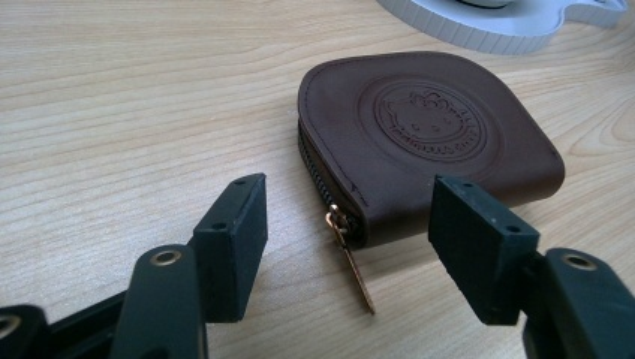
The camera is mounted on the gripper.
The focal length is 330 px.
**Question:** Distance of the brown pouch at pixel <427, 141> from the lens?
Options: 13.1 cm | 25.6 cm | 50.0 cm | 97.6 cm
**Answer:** 13.1 cm

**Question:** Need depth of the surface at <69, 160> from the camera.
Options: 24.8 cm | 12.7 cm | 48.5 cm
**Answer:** 12.7 cm

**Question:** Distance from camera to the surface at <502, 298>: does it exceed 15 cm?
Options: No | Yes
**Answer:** No

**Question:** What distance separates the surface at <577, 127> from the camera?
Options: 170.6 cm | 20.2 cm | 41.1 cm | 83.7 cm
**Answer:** 20.2 cm

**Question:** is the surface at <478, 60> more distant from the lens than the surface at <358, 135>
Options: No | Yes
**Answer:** Yes

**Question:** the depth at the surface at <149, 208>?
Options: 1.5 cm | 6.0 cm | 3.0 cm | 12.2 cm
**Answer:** 12.2 cm

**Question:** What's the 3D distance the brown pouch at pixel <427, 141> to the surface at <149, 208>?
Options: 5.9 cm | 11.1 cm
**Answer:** 11.1 cm

